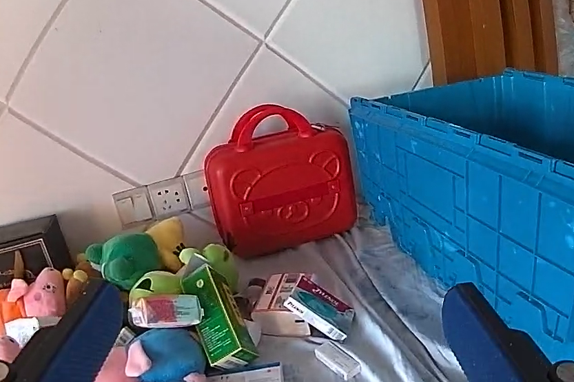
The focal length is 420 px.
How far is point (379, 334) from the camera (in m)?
0.571
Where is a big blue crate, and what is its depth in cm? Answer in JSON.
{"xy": [549, 197], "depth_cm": 32.2}
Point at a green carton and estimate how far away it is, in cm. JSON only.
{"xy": [220, 317], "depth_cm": 56.8}
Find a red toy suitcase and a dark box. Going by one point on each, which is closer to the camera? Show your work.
Red toy suitcase: at (280, 183), depth ≈ 84.0 cm
Dark box: at (5, 262), depth ≈ 71.5 cm
Comparison: 71.5 < 84.0
Closer to the camera: dark box
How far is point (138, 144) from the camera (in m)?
0.893
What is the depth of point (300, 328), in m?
0.613
